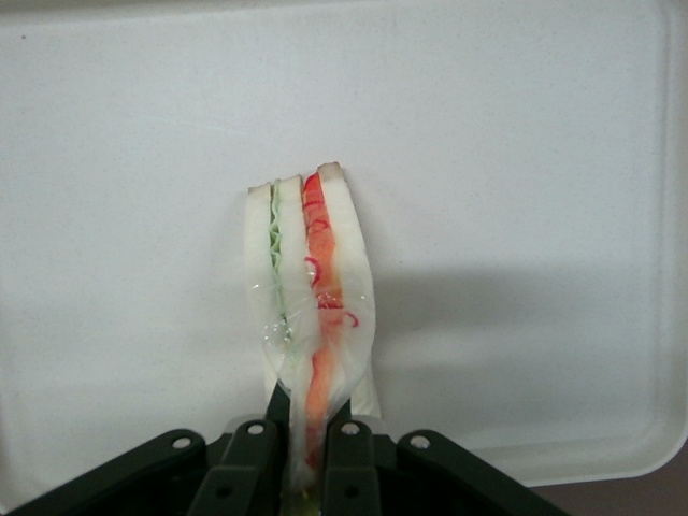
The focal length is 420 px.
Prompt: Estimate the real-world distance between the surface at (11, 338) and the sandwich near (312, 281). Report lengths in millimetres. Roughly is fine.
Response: 179 millimetres.

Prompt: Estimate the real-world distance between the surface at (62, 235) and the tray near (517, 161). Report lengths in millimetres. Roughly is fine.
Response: 235 millimetres.

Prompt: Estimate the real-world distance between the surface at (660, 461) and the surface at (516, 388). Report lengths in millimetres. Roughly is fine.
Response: 96 millimetres.

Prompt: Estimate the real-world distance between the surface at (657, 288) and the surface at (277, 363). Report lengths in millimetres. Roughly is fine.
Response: 210 millimetres.

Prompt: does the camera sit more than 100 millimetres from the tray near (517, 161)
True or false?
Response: True.

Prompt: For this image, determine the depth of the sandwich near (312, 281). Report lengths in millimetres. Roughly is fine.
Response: 153 millimetres.

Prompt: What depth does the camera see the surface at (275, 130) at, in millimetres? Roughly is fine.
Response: 207 millimetres.

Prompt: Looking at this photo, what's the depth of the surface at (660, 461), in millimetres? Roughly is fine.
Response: 236 millimetres.

